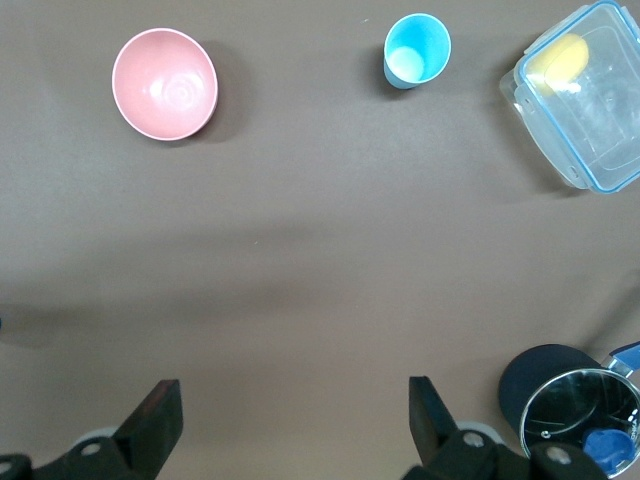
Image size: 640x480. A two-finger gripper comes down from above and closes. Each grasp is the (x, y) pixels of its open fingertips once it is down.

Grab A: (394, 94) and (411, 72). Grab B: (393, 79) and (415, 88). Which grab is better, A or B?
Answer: A

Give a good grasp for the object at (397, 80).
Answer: [[392, 90], [404, 72]]

